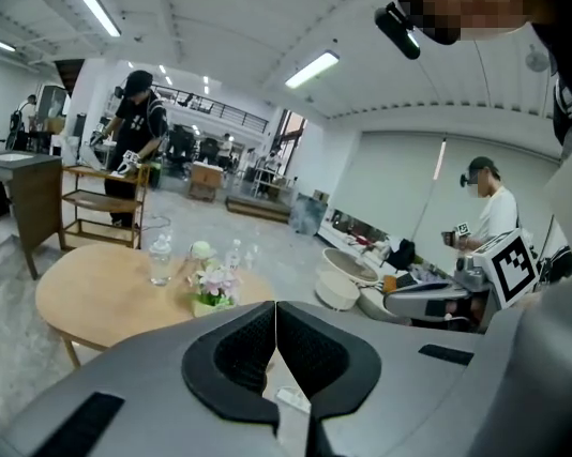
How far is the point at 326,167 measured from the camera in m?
3.495

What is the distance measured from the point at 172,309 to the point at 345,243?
2.815 metres

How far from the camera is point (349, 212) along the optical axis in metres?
3.055

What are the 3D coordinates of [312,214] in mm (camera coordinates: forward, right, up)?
(3239, 529, 278)

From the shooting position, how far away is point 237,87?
100.17 inches

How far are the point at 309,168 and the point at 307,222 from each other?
1.583 metres

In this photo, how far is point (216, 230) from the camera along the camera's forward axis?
206.7cm

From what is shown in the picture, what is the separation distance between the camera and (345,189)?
10.468ft

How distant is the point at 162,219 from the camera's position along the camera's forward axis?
1.711 m

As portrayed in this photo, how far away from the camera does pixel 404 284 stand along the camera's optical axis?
65.99 inches

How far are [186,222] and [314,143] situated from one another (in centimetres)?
356.0

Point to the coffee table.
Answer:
(98, 293)

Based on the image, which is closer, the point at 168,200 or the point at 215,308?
the point at 215,308

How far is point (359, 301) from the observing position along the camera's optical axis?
1593 millimetres

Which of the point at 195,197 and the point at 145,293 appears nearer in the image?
the point at 145,293

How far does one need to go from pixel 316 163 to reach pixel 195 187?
2822 mm

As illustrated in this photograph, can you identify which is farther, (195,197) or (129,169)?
(195,197)

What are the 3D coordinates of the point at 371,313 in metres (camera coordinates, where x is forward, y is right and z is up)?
(1.457, 0.862, -0.846)
